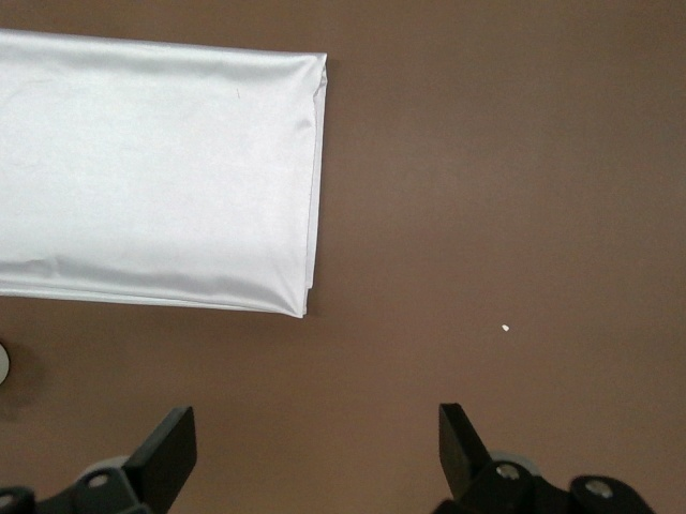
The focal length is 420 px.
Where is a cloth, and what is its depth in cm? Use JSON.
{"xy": [161, 163], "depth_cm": 56.0}
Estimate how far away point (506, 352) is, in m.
0.60
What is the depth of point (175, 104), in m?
0.55
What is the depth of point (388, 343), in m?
0.59
